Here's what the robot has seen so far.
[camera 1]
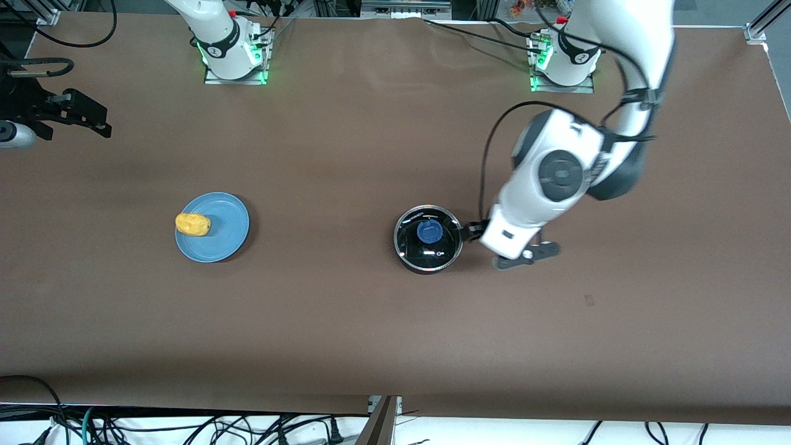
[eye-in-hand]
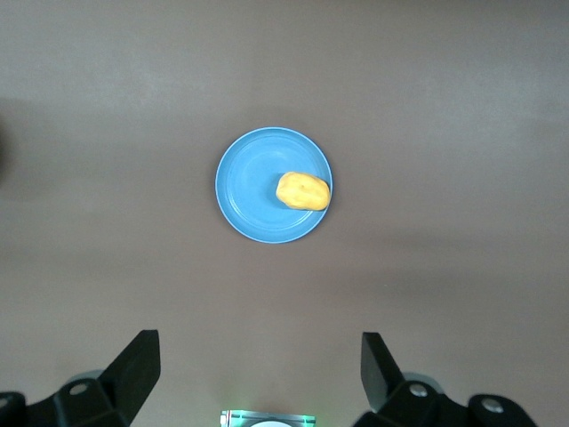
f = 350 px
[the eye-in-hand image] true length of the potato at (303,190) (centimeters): 9
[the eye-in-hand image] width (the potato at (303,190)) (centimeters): 6
